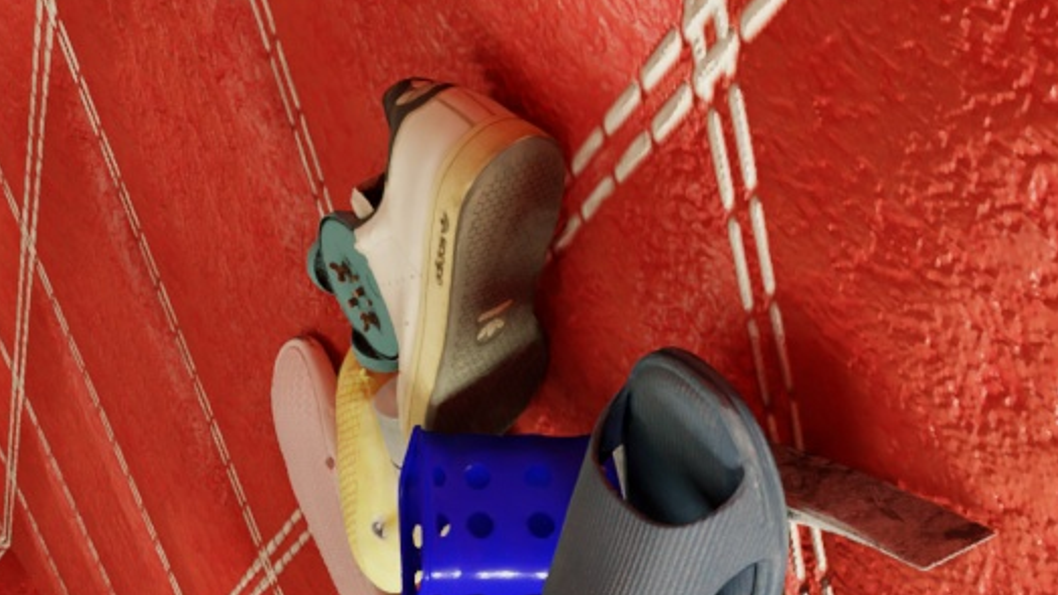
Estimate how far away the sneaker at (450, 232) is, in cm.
91.9
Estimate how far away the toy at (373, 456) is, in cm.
116.5
